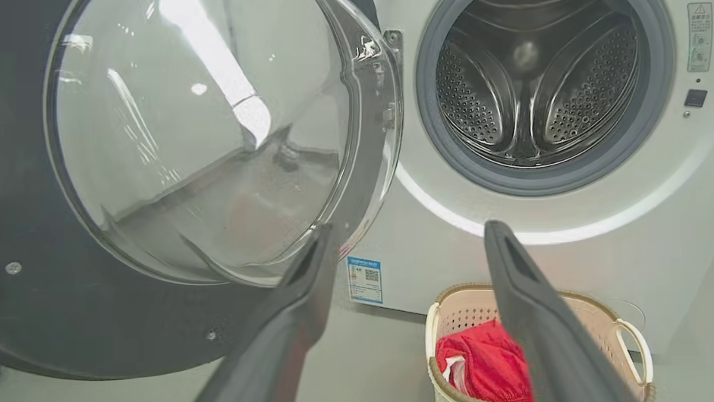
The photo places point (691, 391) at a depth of 0.604 m.
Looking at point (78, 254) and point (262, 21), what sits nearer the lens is point (78, 254).
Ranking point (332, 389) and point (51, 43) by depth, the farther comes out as point (332, 389).
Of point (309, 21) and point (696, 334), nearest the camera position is point (309, 21).
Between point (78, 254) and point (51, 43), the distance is 0.131 m.
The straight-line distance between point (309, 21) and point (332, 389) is 0.509 m.
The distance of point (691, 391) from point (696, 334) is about 0.180 m.
